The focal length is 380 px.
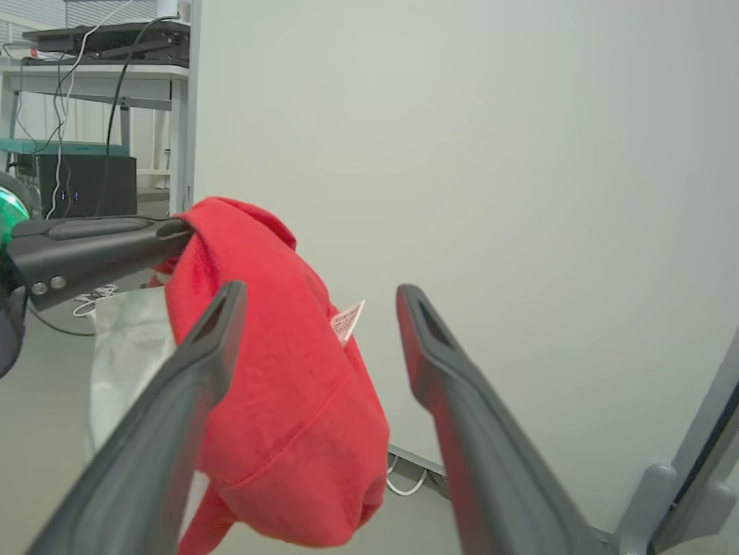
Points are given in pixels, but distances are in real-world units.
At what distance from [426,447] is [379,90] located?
65.1 cm

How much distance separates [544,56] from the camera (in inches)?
21.05

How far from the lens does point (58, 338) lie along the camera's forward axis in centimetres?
99.8

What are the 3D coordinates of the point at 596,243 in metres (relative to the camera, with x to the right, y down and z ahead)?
(0.321, -0.048, 0.571)

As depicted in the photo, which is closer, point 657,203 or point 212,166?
point 657,203

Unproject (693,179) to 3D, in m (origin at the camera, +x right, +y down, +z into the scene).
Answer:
(0.415, -0.125, 0.516)

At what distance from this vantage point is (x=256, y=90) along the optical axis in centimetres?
68.6

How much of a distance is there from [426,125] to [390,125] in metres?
0.06

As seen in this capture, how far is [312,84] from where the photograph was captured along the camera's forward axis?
0.65 meters

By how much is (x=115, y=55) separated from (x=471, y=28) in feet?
2.88

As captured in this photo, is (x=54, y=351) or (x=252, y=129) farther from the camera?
(x=54, y=351)

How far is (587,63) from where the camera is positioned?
0.52 metres

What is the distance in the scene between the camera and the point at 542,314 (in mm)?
618

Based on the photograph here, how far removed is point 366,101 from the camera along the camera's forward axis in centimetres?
62.7

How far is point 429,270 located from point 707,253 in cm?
36.9

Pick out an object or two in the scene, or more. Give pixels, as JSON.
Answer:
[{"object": "garment", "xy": [290, 385]}]

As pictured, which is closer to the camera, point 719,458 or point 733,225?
point 733,225

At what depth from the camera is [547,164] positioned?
0.57 metres
